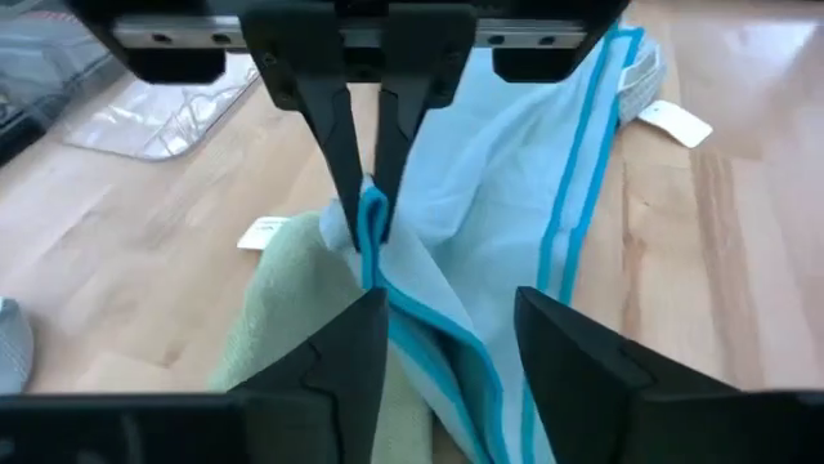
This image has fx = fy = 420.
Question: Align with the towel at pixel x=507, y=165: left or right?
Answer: Right.

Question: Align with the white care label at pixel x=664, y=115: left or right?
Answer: Right.

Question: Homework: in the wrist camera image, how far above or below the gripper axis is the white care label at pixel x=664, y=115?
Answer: Up by 3.3 centimeters.

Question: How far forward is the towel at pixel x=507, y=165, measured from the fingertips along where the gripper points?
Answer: ~21.3 centimeters.

